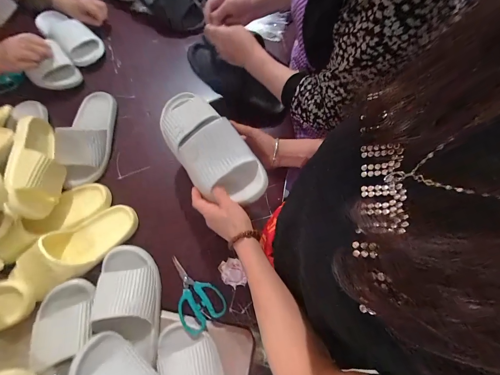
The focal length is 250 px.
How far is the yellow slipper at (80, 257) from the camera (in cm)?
49.9
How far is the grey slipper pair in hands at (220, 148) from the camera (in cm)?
44.6
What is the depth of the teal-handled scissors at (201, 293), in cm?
50.3
